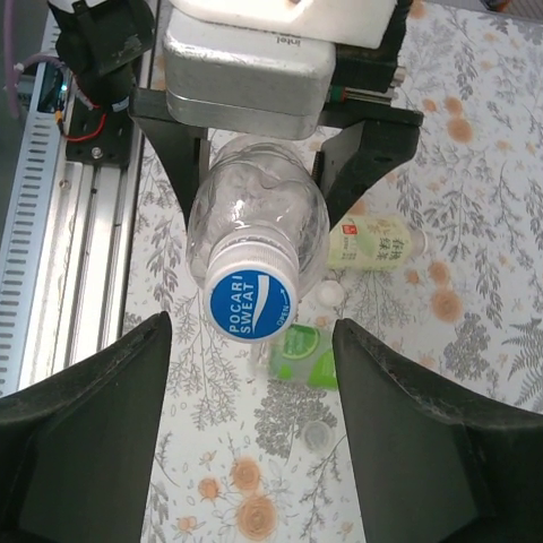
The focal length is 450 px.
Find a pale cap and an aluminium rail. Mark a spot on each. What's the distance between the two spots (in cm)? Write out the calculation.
Pale cap: pixel (317, 434), depth: about 47.3 cm
Aluminium rail: pixel (63, 284), depth: about 46.9 cm
Gap in the image plane: about 31.3 cm
Depth gap = 47.3 - 46.9 = 0.4 cm
Total distance = sqrt(gap in the image plane^2 + depth gap^2) = sqrt(31.3^2 + 0.4^2) = 31.3 cm
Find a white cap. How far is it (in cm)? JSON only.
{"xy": [330, 294], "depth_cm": 51.8}
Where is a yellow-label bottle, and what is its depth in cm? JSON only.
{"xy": [378, 242], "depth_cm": 48.8}
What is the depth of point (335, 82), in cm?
11.6
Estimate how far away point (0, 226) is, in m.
0.474
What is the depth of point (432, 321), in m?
0.536
